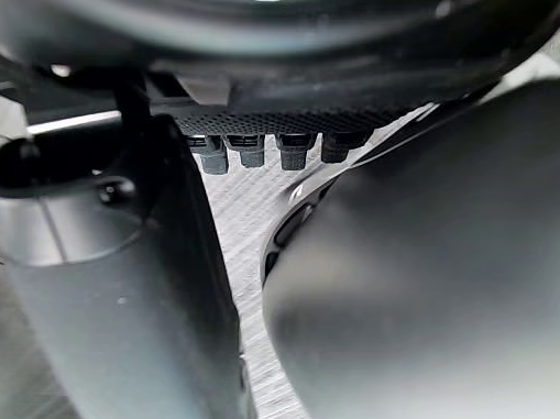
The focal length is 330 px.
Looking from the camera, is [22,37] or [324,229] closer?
[22,37]

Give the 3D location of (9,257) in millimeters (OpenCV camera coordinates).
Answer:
(-34, 6, 40)

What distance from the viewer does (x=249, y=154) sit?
0.12m

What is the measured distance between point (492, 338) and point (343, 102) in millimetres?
55

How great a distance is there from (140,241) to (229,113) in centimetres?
4.1

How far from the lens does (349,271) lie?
96 millimetres

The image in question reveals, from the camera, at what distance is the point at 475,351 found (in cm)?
6.8

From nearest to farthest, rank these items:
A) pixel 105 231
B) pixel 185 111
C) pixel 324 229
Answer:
pixel 105 231, pixel 185 111, pixel 324 229

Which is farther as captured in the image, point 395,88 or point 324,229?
point 324,229

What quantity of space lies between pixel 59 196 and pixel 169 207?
0.044 feet

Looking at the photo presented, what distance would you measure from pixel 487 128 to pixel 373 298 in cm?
5.4

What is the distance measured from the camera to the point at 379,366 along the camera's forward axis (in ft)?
0.27

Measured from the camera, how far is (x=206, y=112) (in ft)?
0.24

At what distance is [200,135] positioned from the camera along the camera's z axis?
0.10 m

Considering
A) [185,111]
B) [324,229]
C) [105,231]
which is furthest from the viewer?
[324,229]

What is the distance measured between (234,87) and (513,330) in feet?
0.23

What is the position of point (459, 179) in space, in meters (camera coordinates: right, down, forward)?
(0.046, -0.007, 0.088)

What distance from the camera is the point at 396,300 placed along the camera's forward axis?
3.27 inches

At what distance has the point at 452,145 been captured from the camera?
0.10 meters

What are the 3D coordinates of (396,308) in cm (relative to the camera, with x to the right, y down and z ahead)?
(2.9, 2.5, 8.2)

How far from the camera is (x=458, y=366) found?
0.226 feet
